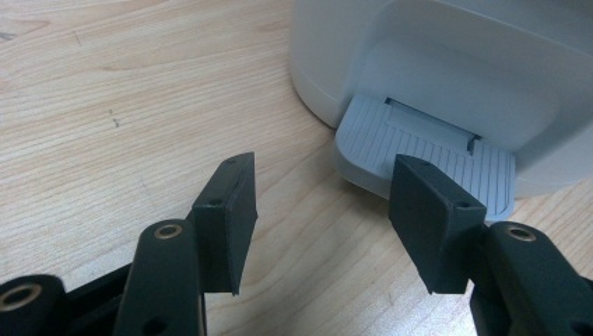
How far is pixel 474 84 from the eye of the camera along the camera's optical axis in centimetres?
10.5

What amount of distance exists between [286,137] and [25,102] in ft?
0.403

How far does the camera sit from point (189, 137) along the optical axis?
0.142 metres

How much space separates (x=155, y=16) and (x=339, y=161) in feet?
0.507

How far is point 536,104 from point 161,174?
14.3cm

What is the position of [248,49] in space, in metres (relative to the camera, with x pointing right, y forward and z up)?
(-0.028, 0.179, 0.070)

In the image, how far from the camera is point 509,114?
0.107 metres

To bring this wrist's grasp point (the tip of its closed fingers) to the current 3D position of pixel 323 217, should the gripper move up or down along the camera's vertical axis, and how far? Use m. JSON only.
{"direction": "down", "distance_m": 0.019}

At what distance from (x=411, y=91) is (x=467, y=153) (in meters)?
0.032

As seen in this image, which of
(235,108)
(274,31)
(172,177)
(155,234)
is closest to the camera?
(155,234)

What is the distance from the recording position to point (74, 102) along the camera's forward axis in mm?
145

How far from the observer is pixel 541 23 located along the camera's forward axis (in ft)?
0.247

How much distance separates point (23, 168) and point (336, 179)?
5.19 inches

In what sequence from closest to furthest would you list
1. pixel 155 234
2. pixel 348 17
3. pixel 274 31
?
pixel 155 234, pixel 348 17, pixel 274 31

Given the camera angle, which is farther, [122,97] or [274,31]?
[274,31]

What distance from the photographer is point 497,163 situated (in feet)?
0.381

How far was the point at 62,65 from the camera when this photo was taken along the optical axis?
15.6cm

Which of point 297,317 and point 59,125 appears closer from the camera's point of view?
point 297,317

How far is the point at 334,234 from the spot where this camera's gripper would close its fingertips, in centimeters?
2.9

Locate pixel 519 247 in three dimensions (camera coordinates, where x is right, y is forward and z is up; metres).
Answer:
(0.046, 0.061, -0.016)

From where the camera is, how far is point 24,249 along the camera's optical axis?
0.108m

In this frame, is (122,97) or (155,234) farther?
(122,97)

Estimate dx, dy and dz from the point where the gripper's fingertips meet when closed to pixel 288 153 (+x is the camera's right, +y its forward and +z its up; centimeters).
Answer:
(-1.4, 3.2, 0.9)

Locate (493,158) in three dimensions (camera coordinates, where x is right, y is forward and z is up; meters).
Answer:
(0.076, 0.117, 0.004)

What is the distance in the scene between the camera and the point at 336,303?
0.112 metres

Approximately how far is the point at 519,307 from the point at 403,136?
76 mm

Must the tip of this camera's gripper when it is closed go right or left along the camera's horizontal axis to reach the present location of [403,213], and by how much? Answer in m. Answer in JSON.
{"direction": "right", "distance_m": 0.022}
